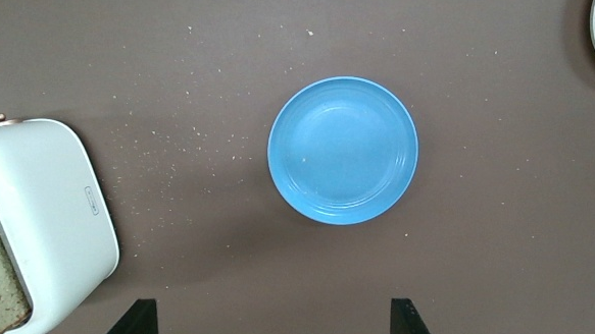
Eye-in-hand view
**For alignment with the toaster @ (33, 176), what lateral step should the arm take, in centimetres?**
left: 26.3 centimetres

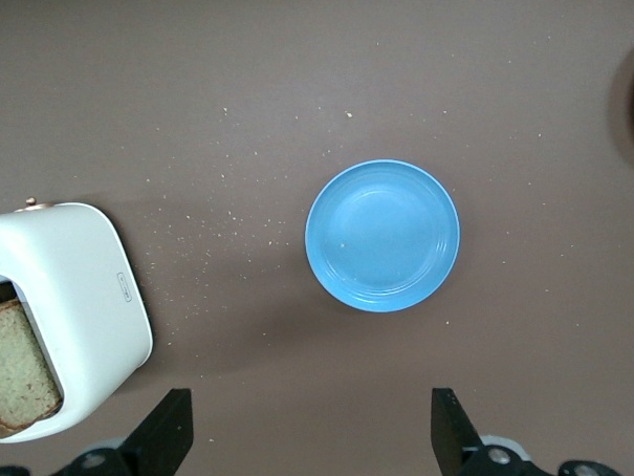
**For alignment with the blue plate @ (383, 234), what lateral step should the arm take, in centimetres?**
right: 6.8 centimetres

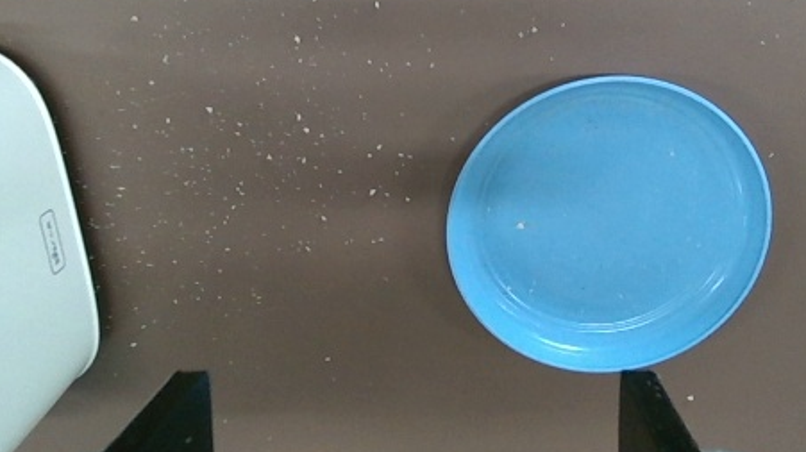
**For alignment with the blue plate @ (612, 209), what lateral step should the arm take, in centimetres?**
right: 10.4 centimetres

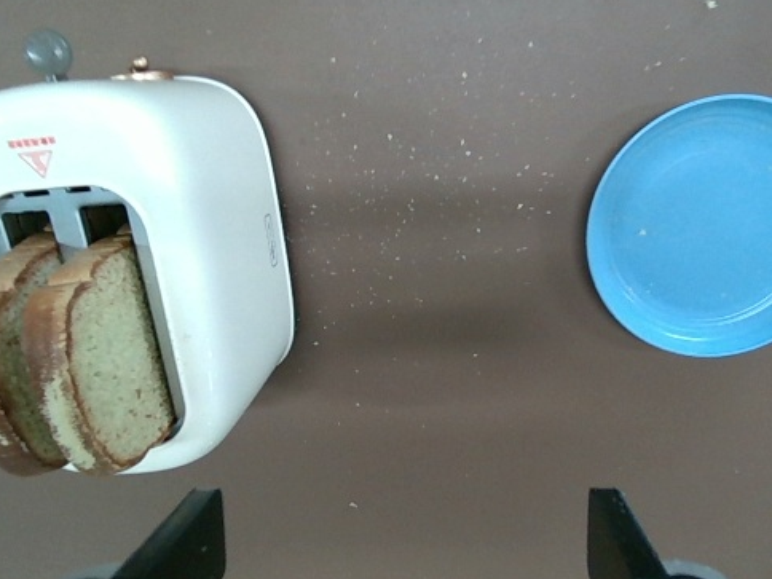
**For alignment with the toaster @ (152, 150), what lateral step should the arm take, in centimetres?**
left: 13.6 centimetres

